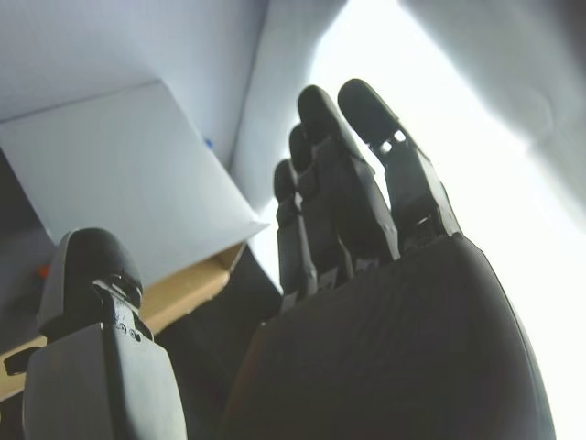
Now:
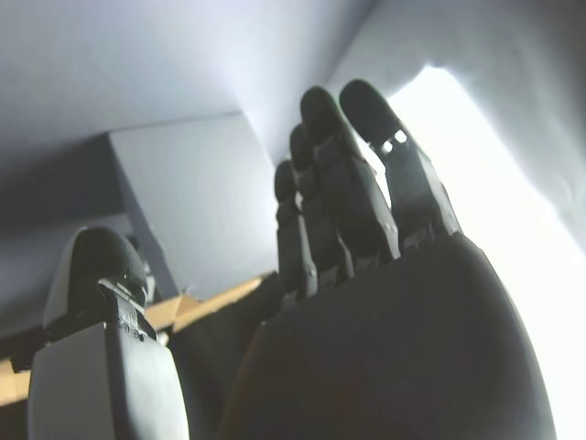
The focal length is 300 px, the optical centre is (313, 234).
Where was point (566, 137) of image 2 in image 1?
[533, 40]
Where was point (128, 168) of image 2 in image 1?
[22, 161]
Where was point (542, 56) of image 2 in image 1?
out of view
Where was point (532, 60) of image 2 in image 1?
out of view
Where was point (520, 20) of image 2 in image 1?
out of view
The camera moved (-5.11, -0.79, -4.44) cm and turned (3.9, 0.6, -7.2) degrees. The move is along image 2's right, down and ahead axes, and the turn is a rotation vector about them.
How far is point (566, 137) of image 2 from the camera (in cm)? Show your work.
Match in image 1: (533, 40)
Lens distortion: small
Corrected for the turn = (533, 40) rotated by (-3.9, -0.6, 7.2) degrees = (541, 96)
Disparity in y = 96 - 137 = -41 px
Pixels from centre = 96 - 234 = -138 px
Depth = (focal length * move down - pixels from centre * move ahead) / disparity = (300 * (-0.79) - (-138) * (-4.44)) / (-41) = (-237 - 612.72) / (-41) = -849.72 / (-41) = 20.7 cm
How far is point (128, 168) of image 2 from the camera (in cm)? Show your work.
Match in image 1: (22, 161)
Lens distortion: too large to triangulate
Depth by eye ≈ 27.1 cm
